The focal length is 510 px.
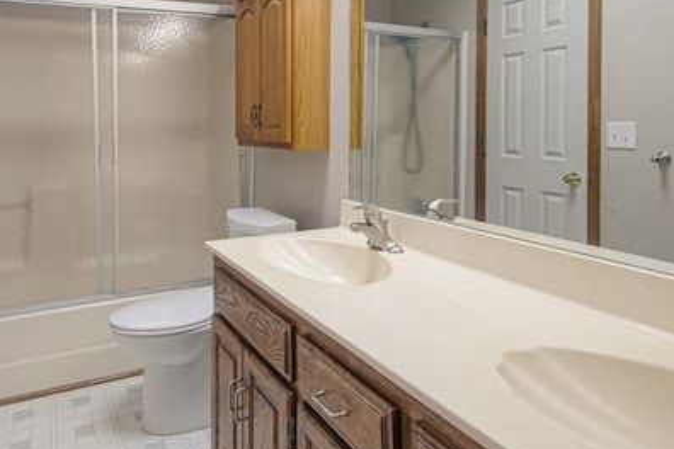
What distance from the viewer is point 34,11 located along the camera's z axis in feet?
7.20

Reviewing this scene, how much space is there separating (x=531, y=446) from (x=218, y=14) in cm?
251

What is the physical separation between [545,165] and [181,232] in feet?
6.81

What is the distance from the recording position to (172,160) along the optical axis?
8.89 feet

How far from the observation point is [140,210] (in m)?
2.62

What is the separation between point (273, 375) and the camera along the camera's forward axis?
1.18 meters

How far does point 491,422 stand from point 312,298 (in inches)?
18.9

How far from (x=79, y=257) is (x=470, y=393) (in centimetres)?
237

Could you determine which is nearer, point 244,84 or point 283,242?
point 283,242

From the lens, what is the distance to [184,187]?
2.75m

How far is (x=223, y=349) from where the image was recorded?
146 cm

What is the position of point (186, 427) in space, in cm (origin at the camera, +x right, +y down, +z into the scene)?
(-60, 80, 200)

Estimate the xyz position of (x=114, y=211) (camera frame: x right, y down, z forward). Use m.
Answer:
(-1.17, -0.07, 2.52)

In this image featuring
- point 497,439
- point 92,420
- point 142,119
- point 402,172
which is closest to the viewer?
point 497,439

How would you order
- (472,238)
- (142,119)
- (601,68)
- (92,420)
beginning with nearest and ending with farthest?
(601,68)
(472,238)
(92,420)
(142,119)

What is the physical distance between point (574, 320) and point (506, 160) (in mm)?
451

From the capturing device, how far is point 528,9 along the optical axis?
1210mm

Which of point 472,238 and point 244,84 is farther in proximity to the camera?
point 244,84

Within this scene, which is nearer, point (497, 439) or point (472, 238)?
point (497, 439)

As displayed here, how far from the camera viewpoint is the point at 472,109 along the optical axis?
139 cm

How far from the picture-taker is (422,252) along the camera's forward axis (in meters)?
1.53

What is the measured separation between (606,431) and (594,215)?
0.47 meters

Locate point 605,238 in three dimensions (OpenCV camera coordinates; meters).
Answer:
(0.52, 0.02, 1.09)
